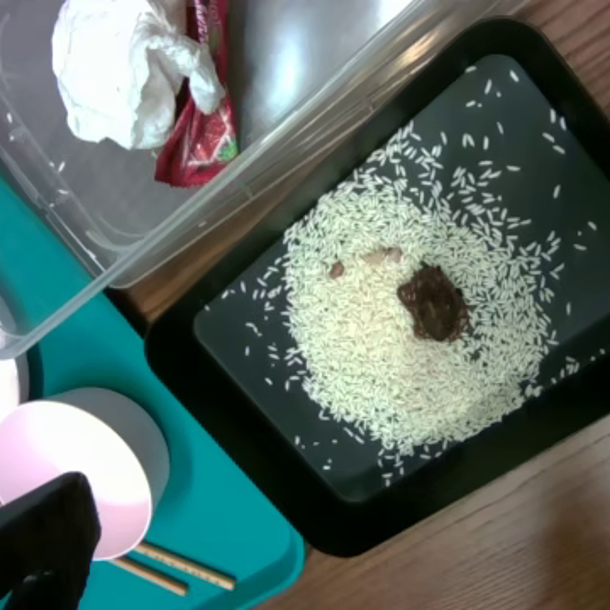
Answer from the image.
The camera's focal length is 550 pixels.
1. How far left or right of the fingertips is the teal tray at pixel [219, 524]? I need it in m. Roughly is fine. Format: JSON Positive means left.
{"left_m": 0.10}
2. How deep is the teal tray at pixel [219, 524] relative to the fingertips, in the gripper's pointing direction? I need it in m. Roughly is fine. Format: JSON
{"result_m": 0.23}
